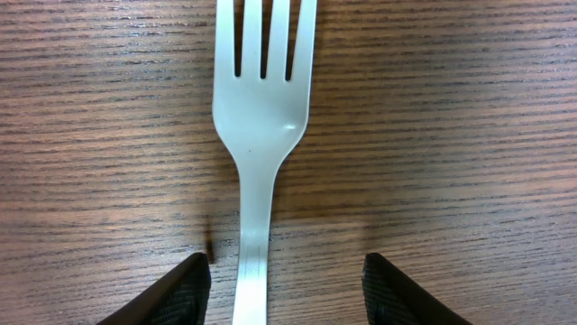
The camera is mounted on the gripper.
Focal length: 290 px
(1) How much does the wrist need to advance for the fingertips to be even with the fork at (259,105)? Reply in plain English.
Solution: Moving straight along its axis, the tool tip reaches the level of the fork at (259,105) after 0.5 in.
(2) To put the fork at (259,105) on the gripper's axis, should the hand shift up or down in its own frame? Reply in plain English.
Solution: To aim directly at the fork at (259,105), the end effector must shift, in its own frame, up.
